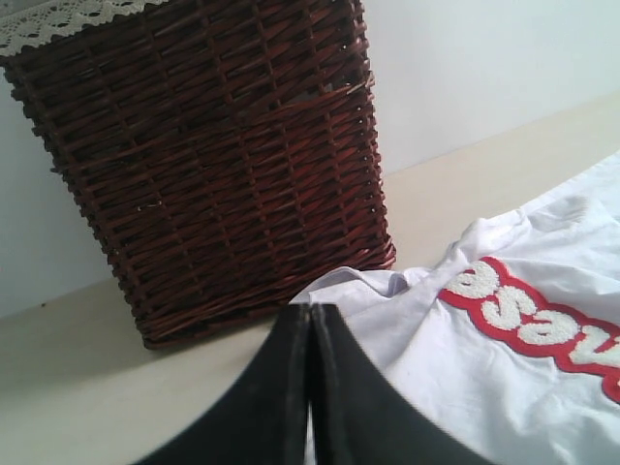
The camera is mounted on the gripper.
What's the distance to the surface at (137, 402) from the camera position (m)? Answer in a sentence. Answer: The distance between the lens and the surface at (137, 402) is 0.437 meters.
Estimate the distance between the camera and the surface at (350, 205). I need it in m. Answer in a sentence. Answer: In this image, the depth of the surface at (350, 205) is roughly 0.464 meters.
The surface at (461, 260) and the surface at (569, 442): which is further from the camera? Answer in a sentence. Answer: Of the surface at (461, 260) and the surface at (569, 442), the more distant from the viewpoint is the surface at (461, 260).
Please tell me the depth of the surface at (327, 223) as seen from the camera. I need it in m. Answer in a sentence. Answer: In camera coordinates, the surface at (327, 223) has a depth of 0.464 meters.
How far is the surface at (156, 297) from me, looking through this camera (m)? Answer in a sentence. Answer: Measured from the camera, the surface at (156, 297) is 0.456 meters away.
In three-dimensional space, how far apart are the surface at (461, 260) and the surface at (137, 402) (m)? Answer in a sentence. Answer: A string stretched from the surface at (461, 260) to the surface at (137, 402) would measure 0.336 meters.
